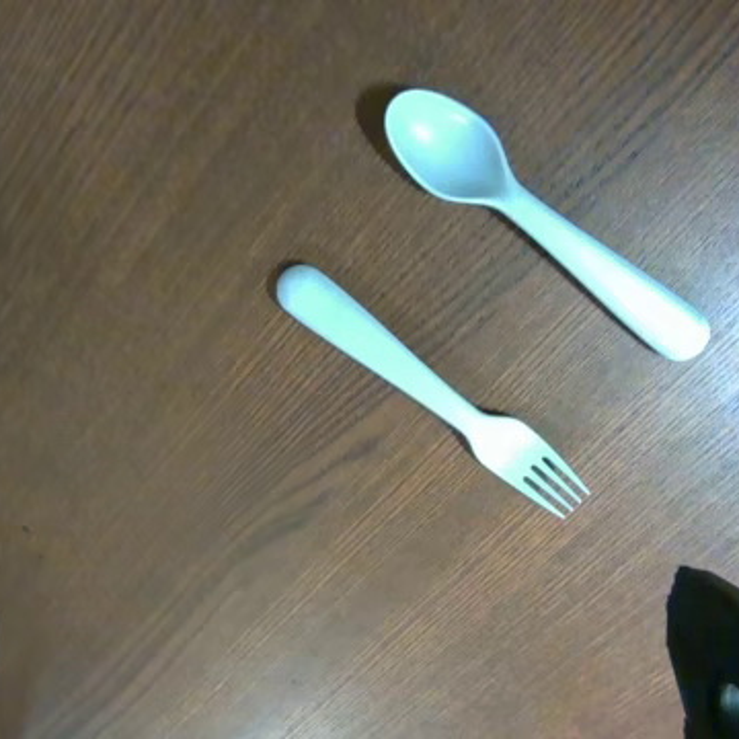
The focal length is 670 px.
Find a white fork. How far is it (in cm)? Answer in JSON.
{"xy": [508, 444], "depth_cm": 29.2}
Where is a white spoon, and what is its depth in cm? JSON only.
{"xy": [444, 140], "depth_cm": 25.8}
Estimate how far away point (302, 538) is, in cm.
32.0
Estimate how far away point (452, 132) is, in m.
0.256
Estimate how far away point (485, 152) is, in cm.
25.7
